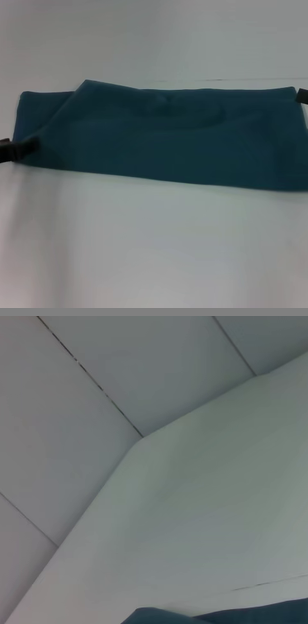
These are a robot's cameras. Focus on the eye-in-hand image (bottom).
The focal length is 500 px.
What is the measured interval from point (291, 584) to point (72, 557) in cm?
55.8

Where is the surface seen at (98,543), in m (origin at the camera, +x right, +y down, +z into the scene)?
(-0.097, 0.130, 0.899)

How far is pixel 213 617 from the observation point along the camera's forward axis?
500mm

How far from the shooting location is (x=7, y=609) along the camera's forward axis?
0.965 meters

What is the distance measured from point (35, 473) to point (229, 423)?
426mm

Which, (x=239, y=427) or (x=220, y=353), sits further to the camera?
(x=220, y=353)

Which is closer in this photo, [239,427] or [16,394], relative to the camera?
[239,427]

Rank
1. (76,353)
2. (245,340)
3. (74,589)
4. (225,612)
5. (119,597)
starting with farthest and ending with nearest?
(76,353) → (245,340) → (74,589) → (119,597) → (225,612)

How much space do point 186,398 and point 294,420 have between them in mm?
420

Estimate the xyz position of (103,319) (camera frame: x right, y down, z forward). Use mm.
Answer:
(-104, -314, 1063)

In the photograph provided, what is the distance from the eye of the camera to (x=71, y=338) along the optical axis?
44.76 inches

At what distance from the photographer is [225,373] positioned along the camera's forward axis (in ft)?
3.345

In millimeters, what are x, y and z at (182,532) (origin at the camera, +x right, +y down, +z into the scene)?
(40, 88, 695)

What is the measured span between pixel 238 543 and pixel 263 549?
4.8 centimetres

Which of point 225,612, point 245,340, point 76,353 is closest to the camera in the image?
point 225,612

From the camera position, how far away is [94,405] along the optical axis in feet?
3.940

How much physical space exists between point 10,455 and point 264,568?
68.3 centimetres

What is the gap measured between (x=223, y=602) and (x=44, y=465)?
669mm

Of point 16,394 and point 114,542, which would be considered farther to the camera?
point 16,394

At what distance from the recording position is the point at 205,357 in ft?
3.329

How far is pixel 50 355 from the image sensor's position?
45.24 inches

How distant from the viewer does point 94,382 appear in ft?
3.944

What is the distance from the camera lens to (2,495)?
3.321 feet
